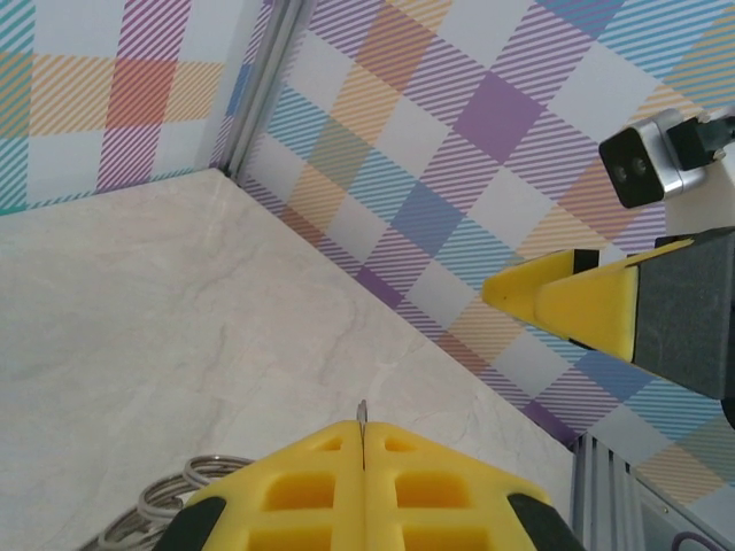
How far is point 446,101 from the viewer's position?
0.622 meters

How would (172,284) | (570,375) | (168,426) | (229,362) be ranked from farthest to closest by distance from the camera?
1. (570,375)
2. (172,284)
3. (229,362)
4. (168,426)

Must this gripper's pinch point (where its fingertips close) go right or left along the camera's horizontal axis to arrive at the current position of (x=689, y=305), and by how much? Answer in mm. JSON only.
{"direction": "right", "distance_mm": 114}

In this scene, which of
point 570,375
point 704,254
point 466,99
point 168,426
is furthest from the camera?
point 570,375

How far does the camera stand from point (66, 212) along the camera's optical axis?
1.700 ft

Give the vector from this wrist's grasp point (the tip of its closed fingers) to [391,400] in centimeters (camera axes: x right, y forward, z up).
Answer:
(3.6, 45.5, -11.4)

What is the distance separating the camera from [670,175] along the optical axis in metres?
0.215

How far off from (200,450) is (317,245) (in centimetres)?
46.2

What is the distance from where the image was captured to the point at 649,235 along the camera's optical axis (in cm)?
57.2

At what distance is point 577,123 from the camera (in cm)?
56.3

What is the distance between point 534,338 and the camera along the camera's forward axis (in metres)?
0.685

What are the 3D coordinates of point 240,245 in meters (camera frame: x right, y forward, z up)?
(-0.168, 0.628, 0.044)

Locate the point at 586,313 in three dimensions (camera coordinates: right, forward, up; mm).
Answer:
(85, 169, -14)

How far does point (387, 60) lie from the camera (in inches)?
25.06

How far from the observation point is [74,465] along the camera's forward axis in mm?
339

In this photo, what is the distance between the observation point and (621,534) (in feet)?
1.855

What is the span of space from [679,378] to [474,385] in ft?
1.671

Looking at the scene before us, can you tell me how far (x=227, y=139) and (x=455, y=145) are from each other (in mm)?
381

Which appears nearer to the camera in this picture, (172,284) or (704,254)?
(704,254)

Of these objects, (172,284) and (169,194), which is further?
(169,194)

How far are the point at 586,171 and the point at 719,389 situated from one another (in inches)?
19.13

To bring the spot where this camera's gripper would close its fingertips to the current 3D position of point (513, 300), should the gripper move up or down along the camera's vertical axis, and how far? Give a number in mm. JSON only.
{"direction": "up", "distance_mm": 21}

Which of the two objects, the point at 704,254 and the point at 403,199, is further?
the point at 403,199

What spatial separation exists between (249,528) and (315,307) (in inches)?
21.74

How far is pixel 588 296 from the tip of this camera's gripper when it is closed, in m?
0.117

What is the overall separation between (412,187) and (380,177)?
2.16 inches

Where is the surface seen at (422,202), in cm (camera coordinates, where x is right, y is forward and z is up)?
(9.3, 68.8, 11.3)
